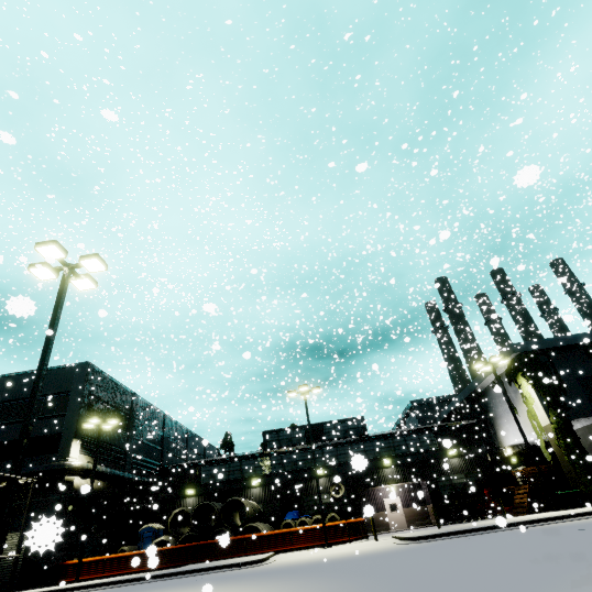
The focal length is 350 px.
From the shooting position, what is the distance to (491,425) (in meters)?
32.0

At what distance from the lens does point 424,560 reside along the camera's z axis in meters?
10.4

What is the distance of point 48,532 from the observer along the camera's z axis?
1.42 m

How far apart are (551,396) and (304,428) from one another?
2195 cm

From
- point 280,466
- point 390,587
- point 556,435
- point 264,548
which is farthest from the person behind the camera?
point 280,466

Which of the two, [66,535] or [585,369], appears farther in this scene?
[585,369]

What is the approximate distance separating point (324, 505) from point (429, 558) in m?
21.7

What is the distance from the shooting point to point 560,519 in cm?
1684

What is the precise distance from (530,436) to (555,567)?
25.0 metres

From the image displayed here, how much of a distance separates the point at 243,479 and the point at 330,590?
26.3 m

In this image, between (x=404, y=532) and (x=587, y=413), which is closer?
(x=587, y=413)

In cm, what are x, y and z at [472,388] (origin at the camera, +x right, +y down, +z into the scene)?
(1643, 887, 3258)

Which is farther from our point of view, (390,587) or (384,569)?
(384,569)

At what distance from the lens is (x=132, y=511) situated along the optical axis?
103 ft

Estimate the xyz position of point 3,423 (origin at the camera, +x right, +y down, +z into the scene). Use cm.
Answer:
(-2270, 1002, 2652)

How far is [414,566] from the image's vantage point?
9.65m

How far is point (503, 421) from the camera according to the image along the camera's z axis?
98.1 ft

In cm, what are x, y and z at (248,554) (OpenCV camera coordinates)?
(-299, 1617, 2099)

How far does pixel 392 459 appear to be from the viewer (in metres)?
31.4

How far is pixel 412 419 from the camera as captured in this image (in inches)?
2262

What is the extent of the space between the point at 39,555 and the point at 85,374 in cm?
1213

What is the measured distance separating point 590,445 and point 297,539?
22.7 metres

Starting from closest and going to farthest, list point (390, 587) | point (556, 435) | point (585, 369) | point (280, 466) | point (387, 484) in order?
point (390, 587) → point (556, 435) → point (585, 369) → point (387, 484) → point (280, 466)
